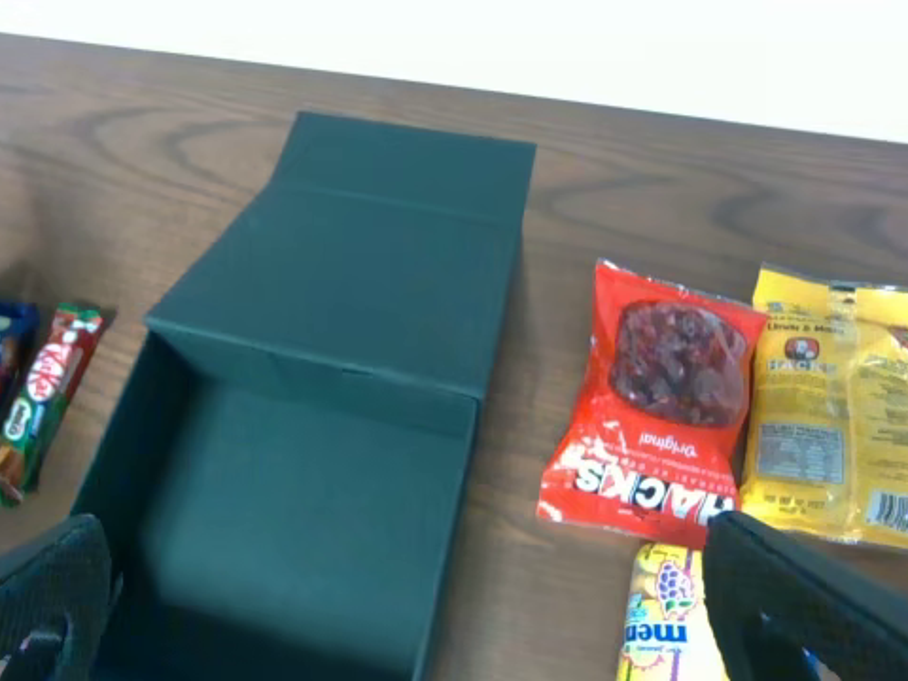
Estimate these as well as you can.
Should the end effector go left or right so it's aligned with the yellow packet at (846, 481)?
right

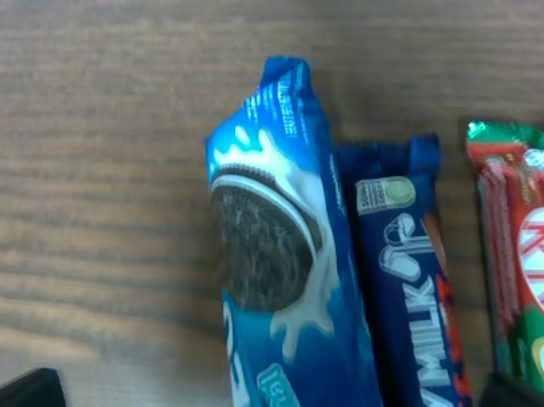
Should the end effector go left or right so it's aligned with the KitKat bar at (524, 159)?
right

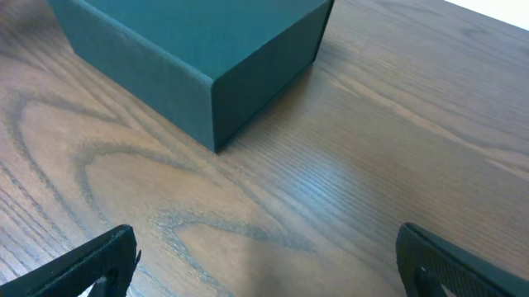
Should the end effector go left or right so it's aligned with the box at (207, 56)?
left

